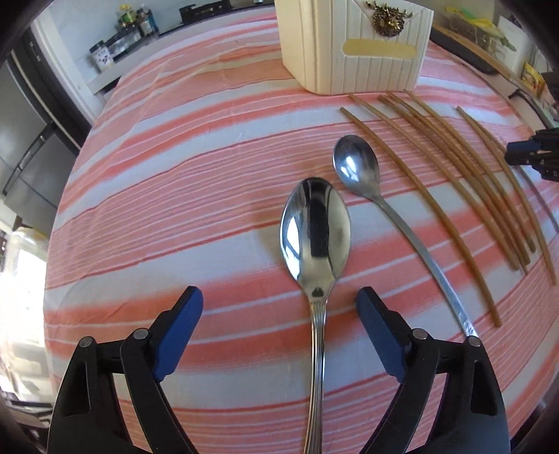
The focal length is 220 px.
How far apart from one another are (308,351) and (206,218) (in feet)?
0.352

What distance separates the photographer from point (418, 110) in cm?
17.2

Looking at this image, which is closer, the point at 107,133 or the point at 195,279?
the point at 195,279

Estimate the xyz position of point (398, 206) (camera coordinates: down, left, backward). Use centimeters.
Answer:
(-1.7, -8.4, -13.2)

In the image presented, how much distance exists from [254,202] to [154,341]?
0.347 feet

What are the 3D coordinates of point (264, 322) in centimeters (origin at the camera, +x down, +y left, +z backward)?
(5.1, 0.7, -11.3)

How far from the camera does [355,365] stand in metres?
0.097

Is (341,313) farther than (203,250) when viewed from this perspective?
No

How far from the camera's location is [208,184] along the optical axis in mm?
156

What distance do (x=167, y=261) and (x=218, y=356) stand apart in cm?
7.2

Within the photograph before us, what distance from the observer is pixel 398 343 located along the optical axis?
63 millimetres

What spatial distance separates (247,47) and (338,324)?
427mm

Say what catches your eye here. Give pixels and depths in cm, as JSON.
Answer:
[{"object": "large spoon", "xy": [315, 229], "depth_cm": 11.3}, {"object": "smaller spoon", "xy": [356, 164], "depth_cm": 12.9}, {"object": "striped tablecloth", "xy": [157, 195], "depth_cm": 16.0}]

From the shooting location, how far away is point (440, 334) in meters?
0.094

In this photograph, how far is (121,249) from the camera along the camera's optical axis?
0.144 meters

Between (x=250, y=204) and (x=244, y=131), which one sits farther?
(x=244, y=131)

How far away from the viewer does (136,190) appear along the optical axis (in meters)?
0.167

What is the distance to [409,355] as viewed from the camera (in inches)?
2.27
